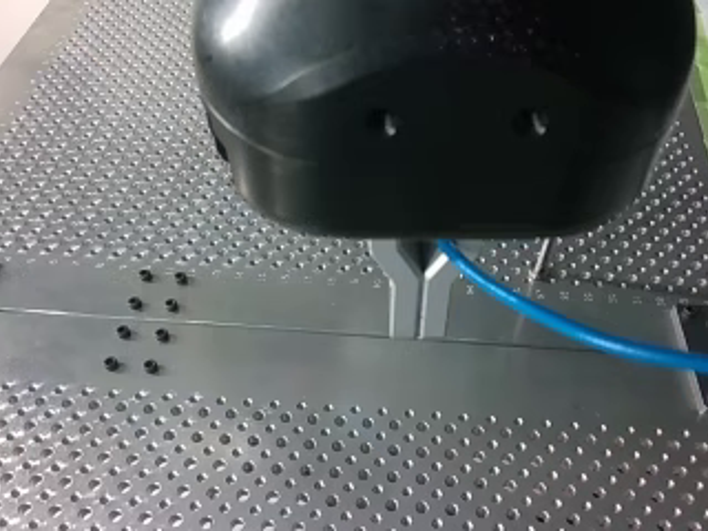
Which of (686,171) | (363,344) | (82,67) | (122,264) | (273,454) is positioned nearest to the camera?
(273,454)

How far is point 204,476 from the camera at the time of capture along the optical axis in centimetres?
46.0

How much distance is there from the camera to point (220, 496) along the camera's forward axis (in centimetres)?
44.8

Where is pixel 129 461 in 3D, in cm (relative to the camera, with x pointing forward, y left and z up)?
(46.9, 15.6, -13.6)

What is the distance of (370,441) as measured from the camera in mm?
475

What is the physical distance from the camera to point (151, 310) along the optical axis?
554 mm

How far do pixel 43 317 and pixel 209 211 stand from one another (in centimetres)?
17.1

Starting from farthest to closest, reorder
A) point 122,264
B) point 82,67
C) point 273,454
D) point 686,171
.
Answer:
point 82,67 > point 686,171 > point 122,264 > point 273,454

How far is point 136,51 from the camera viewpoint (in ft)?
2.68

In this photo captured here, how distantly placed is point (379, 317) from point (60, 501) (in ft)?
0.87

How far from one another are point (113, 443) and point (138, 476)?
0.108 feet

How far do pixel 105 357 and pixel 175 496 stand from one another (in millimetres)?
134

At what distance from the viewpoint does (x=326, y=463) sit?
46.4 centimetres

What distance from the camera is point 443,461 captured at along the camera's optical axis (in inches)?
18.31

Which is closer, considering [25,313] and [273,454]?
[273,454]

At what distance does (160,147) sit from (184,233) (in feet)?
0.43

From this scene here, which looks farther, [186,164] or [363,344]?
[186,164]

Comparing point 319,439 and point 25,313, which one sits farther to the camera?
point 25,313

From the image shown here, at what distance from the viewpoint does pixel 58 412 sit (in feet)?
1.61

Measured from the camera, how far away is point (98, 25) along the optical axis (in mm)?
856

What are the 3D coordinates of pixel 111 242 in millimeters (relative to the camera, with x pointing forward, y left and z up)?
(606, 215, 20)

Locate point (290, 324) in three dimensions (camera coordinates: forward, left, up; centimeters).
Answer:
(54.6, 5.1, -4.8)

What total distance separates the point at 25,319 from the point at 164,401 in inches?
5.73
